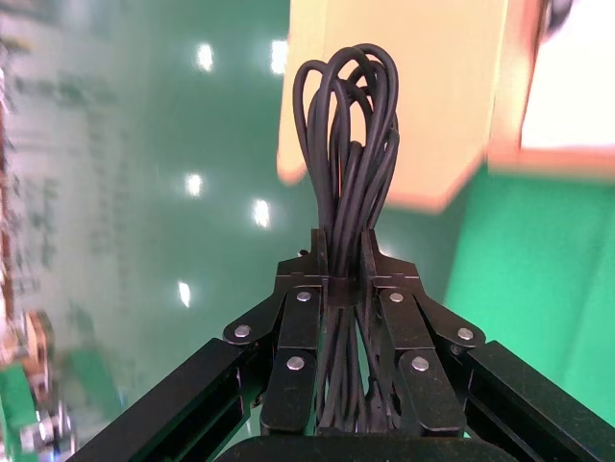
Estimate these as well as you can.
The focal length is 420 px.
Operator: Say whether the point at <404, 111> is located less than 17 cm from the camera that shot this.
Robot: no
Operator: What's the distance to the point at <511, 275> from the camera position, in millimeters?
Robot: Looks like 341 mm.
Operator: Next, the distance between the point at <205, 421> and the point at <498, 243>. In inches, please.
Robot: Around 12.5 in.
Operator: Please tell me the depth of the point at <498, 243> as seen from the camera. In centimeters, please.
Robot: The point at <498, 243> sits about 34.7 cm away.
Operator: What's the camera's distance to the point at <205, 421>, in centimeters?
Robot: About 9.1 cm from the camera.
